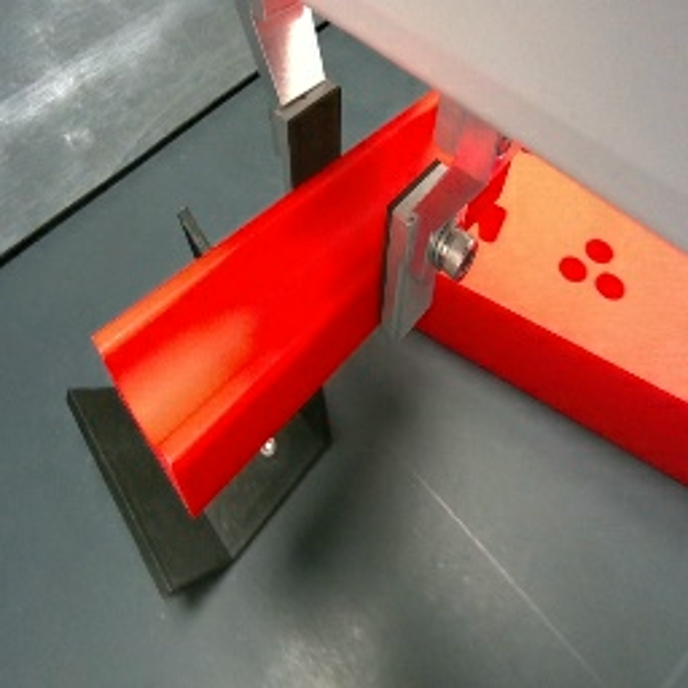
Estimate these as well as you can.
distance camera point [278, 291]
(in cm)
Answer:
Somewhere near 12.4 centimetres.
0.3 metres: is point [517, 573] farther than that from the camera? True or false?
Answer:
false
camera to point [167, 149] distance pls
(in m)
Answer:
Its depth is about 0.404 metres.
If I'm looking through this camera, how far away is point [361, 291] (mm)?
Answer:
139 millimetres, roughly.
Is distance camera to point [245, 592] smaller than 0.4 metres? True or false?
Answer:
true
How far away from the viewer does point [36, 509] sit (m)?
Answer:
About 0.259 metres.
